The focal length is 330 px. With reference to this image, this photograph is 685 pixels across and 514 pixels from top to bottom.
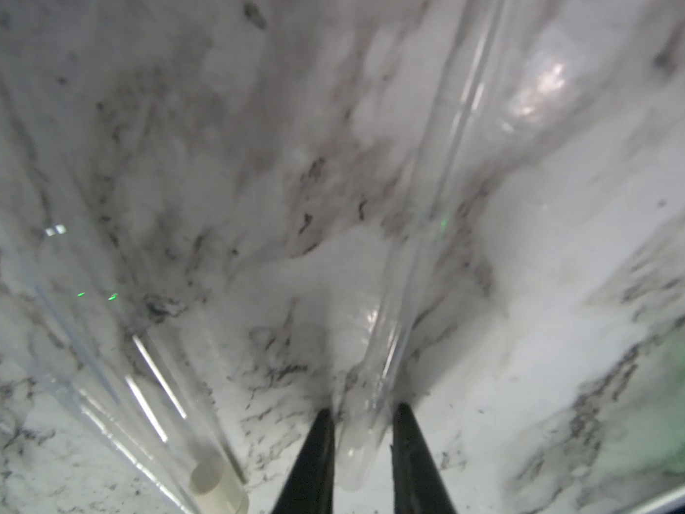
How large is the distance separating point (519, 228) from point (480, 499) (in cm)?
10.1

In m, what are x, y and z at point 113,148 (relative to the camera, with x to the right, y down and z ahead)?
(-0.043, -0.019, 0.063)

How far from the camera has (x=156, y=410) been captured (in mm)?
106

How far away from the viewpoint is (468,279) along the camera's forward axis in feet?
0.23

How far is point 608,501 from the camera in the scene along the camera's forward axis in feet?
0.36

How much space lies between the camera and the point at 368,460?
0.11 m

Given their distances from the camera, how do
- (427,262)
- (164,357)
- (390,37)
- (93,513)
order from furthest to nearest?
(93,513) → (164,357) → (427,262) → (390,37)

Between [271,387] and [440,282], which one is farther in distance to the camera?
[271,387]

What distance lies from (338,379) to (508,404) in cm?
4.7

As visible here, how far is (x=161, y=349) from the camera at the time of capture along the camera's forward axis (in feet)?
0.30

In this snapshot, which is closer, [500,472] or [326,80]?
[326,80]

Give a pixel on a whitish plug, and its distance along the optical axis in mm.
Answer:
(218, 494), 108 mm

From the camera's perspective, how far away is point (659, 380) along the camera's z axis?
0.261ft

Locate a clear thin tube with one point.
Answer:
(413, 244)

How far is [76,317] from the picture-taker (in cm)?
8.8

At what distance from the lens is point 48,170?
6.7 centimetres

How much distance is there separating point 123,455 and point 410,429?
105 millimetres

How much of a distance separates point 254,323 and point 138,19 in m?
0.06

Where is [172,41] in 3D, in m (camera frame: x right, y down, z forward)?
(-0.027, -0.032, 0.053)
